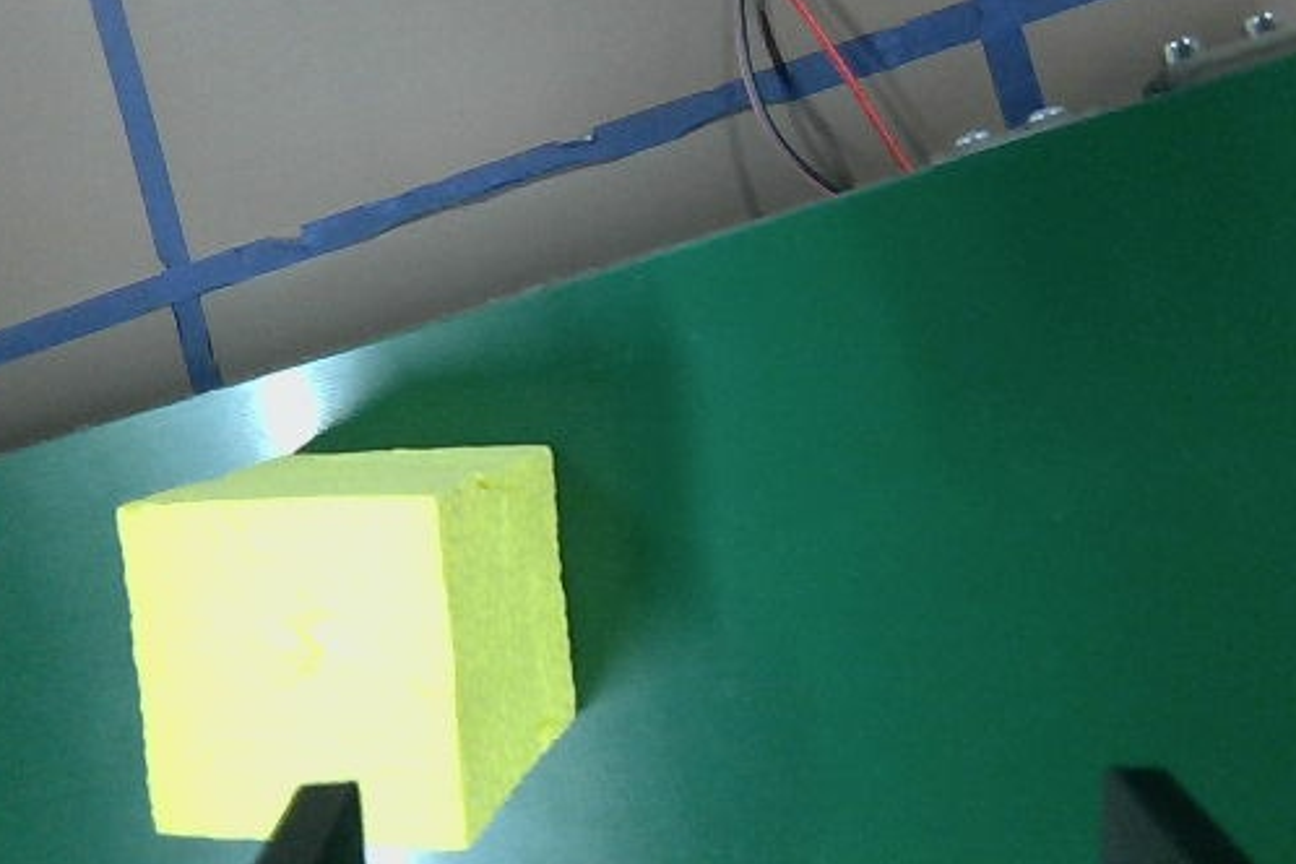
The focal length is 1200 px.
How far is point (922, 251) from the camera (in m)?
0.235
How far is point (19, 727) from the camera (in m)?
0.284
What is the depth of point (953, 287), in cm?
23.4
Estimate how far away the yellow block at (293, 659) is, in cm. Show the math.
Real span ~ 8.1 cm
Edge pixels: (140, 674), (565, 634)
Span in pixels = sqrt((565 - 140)**2 + (674 - 634)**2) = 427 px
Distance from the camera = focal length * real span / span in pixels = 1200 * 8.1 / 427 = 22.8 cm
